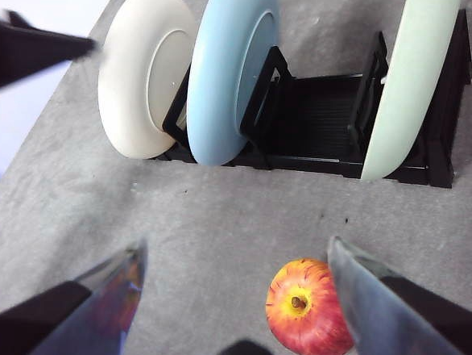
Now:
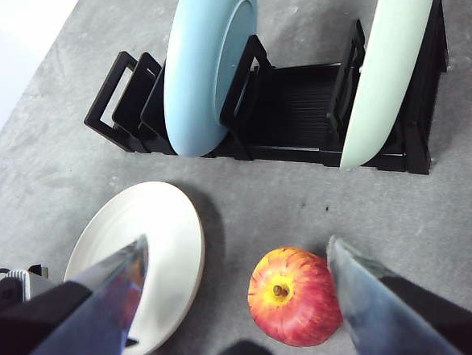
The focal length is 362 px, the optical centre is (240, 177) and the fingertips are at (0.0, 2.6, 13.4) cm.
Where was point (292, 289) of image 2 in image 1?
[310, 302]
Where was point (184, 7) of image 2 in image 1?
[208, 20]
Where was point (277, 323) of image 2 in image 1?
[295, 335]
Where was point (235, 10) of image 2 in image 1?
[257, 23]
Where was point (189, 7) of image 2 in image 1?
[214, 20]
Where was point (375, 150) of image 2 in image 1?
[397, 162]
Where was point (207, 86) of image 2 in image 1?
[228, 97]
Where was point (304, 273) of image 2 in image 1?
[323, 286]
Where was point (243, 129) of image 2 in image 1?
[263, 139]
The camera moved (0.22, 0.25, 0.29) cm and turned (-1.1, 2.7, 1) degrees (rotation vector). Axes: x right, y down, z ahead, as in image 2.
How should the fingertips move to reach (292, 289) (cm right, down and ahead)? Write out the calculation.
Match in image 1: (310, 302)
Lens distortion: small
Corrected for the turn = (310, 302) rotated by (1.1, -2.7, -1) degrees = (294, 292)
Shift in y = 292 − 289 = 3 px, too small to triangulate
Depth ≈ 25.8 cm
Right of the camera = (x − centre x) × depth / focal length = (292 − 240) × 25.8 / 362 = 3.7 cm
Down from the camera = (y − centre y) × depth / focal length = (289 − 177) × 25.8 / 362 = 8.0 cm
Offset = (right, down, depth) − fingertips = (3.7, 8.0, 25.8) − (0.0, 2.6, 13.4) = (3.7, 5.4, 12.4) cm
If I closed now, would that point be between the fingertips? no
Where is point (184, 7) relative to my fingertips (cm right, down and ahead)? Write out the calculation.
Match in image 1: (208, 20)
Lens distortion: small
Corrected for the turn = (208, 20) rotated by (1.1, -2.7, -1) degrees = (188, 12)
Shift in y = 12 − 7 = 5 px, too small to triangulate
Depth ≈ 25.9 cm
Right of the camera ≈ -4.0 cm
Down from the camera ≈ -12.0 cm
Offset = (right, down, depth) − fingertips = (-4.0, -12.0, 25.9) − (0.0, 2.6, 13.4) = (-4.0, -14.6, 12.5) cm
If I closed now, would that point be between the fingertips? no
